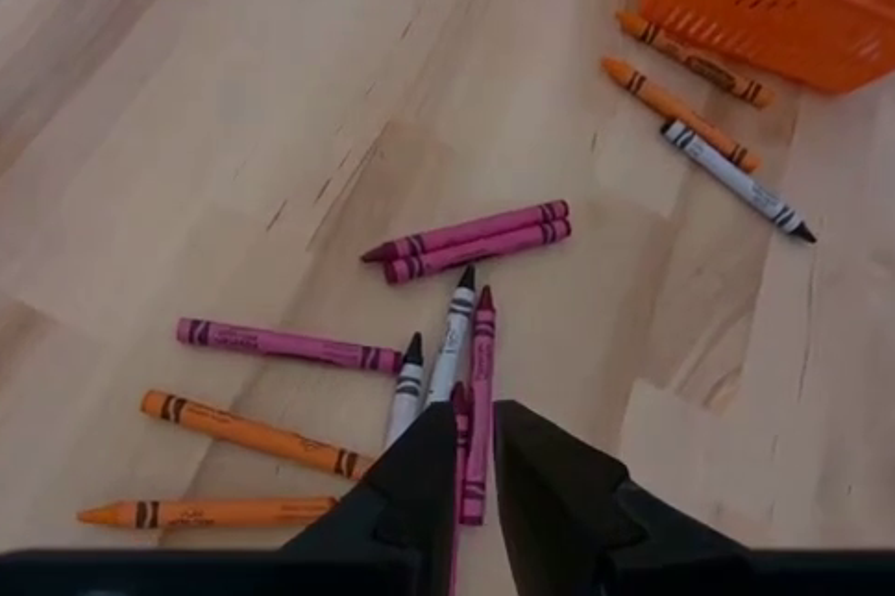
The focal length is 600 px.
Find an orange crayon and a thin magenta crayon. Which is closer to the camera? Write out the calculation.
Orange crayon: pixel (648, 91), depth ~ 28.8 cm
Thin magenta crayon: pixel (540, 234), depth ~ 25.0 cm
Compare the depths: 25.0 < 28.8
Closer: thin magenta crayon
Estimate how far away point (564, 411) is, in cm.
23.7
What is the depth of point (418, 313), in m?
0.235
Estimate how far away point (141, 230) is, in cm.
22.1
